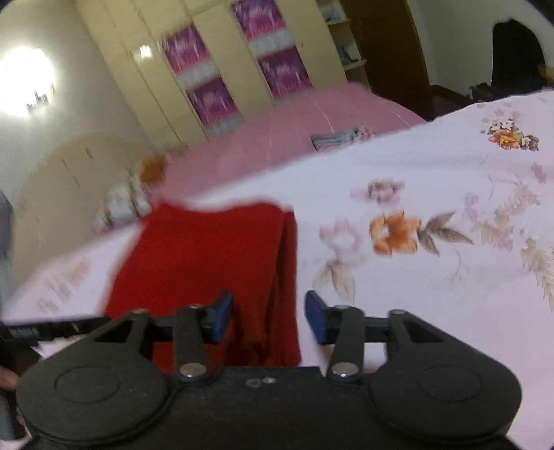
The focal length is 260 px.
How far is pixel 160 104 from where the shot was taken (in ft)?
7.05

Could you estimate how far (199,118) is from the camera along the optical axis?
7.521 feet

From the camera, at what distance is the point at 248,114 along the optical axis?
229.7 centimetres

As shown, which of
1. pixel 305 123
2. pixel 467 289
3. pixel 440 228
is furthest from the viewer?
pixel 305 123

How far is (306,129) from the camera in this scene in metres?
1.19

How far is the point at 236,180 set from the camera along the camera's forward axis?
1059 mm

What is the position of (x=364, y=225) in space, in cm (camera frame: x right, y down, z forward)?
(9.2, -1.4, 25.2)

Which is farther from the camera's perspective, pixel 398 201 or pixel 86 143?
pixel 86 143

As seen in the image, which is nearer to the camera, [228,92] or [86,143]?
[86,143]

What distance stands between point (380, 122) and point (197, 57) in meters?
1.89

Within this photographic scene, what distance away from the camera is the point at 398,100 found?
2.34 m

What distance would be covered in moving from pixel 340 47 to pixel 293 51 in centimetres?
63.3

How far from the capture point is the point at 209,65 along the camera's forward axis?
1.95 meters

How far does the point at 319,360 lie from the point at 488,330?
126mm

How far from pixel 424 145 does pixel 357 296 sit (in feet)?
0.84

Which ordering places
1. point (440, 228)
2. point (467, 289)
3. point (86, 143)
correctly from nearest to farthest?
point (467, 289) → point (440, 228) → point (86, 143)

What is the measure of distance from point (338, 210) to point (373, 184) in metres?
0.06

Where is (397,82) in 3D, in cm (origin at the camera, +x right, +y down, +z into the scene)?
(138.5, -176.9, 227.7)

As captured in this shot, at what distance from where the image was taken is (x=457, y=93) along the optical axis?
193.5 cm

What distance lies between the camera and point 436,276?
0.18 m

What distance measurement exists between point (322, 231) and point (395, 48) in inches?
118.50

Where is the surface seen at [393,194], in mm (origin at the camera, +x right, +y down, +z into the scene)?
(133, -52, 266)

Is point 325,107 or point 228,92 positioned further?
point 228,92
